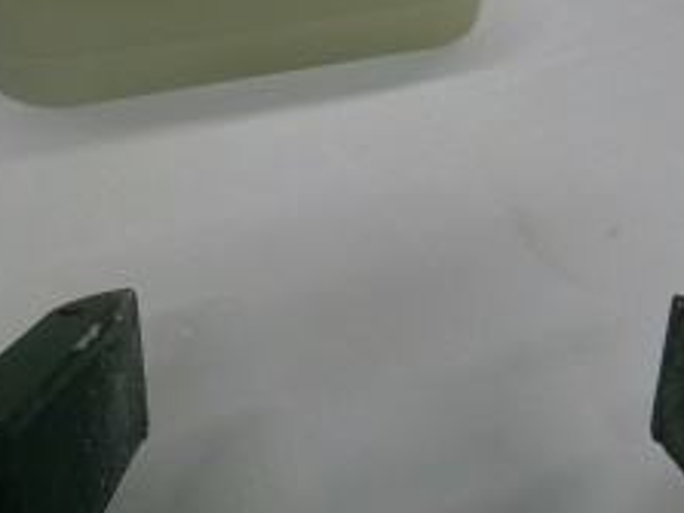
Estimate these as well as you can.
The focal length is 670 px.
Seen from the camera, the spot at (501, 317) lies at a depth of 131mm.
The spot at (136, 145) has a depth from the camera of 146mm.
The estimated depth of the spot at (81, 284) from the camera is 127mm.
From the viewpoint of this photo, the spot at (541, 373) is 125mm away.
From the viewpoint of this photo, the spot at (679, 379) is 90mm away.
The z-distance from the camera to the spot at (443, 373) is 124mm.
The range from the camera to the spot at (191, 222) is 136mm.
